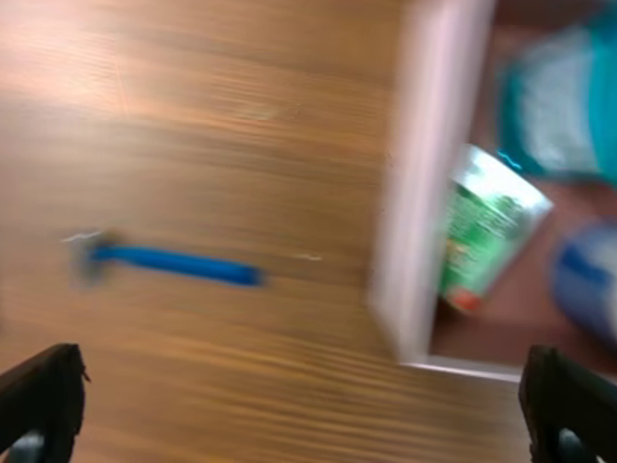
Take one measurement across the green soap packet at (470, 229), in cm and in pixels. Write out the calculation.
Real size ≈ 7.3 cm
Endpoints: (441, 269), (513, 172)
Apparent size = √((513 − 441)² + (269 − 172)²) = 121 px
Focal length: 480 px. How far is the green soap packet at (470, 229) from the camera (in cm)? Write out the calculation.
Depth = focal length × real size / apparent size = 480 × 7.3 / 121 = 29.0 cm
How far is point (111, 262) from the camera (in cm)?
30.9
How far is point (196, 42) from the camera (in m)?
0.30
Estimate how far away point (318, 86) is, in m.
0.30
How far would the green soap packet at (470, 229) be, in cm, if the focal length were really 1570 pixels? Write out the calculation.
Depth = focal length × real size / apparent size = 1570 × 7.3 / 121 = 94.7 cm
